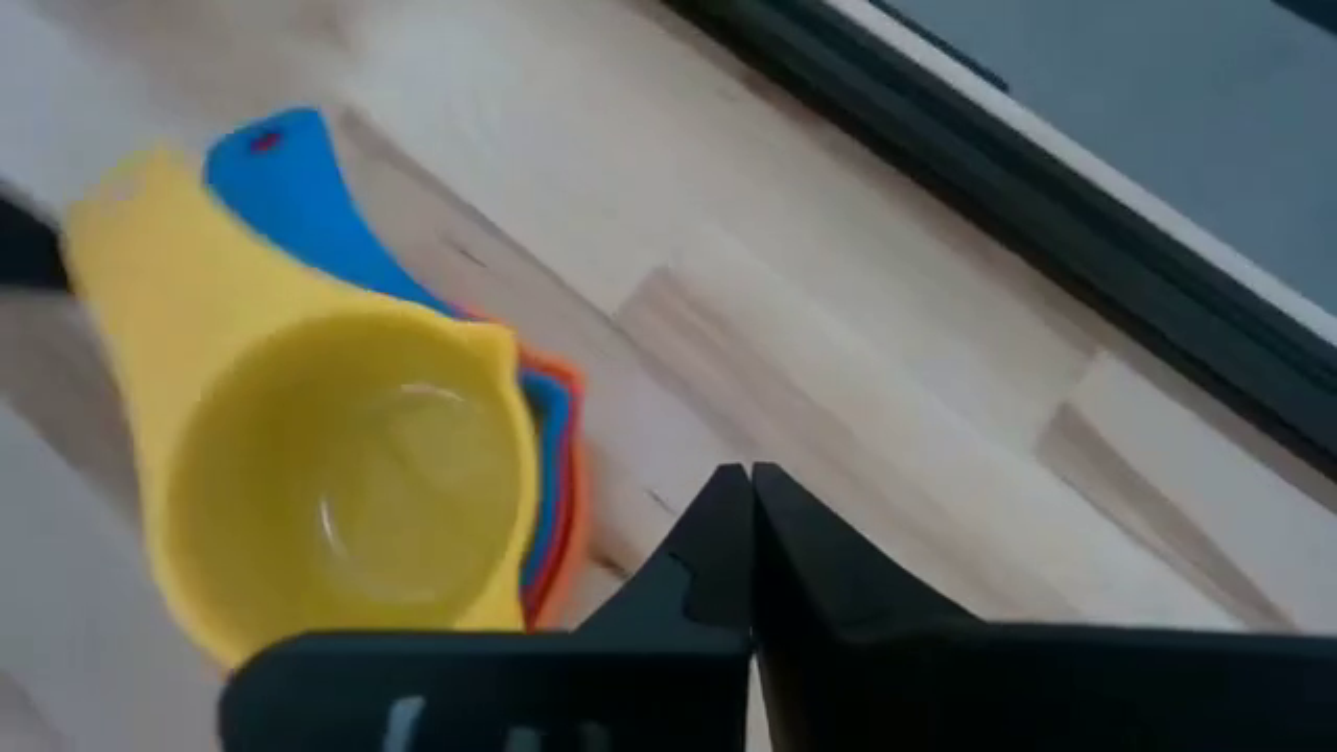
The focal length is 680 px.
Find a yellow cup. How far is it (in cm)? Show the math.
Pixel: (331, 427)
Opposite edges: (137, 445), (512, 341)
Span in the image = √((512 - 137)² + (445 - 341)²) = 389 px
True span ≈ 7.1 cm
Distance from the camera = focal length · true span / span in the image = 680 · 7.1 / 389 = 12.4 cm
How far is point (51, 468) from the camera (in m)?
0.189
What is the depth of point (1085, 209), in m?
0.190
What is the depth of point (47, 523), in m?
0.185
